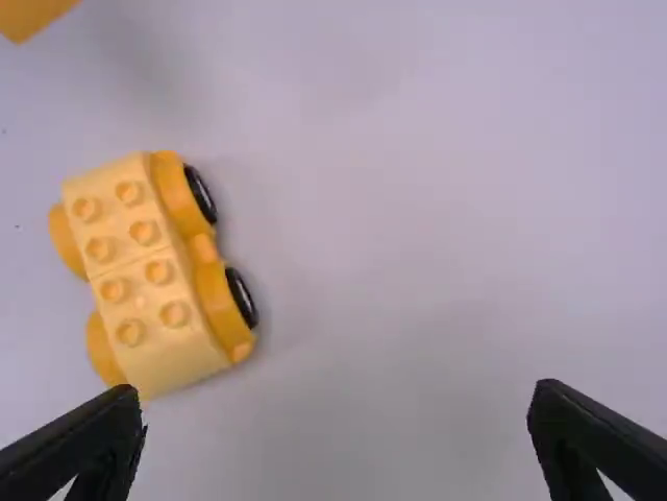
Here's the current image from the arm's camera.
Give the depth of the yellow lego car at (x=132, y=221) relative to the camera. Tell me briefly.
Its depth is about 148 millimeters.
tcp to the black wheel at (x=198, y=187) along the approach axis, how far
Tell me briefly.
95 millimeters forward.
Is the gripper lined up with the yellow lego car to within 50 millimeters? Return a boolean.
false
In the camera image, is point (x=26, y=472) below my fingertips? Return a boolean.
True.
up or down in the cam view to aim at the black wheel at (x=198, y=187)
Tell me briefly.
Move up in the image.
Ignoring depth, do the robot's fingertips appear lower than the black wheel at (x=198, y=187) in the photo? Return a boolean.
True.
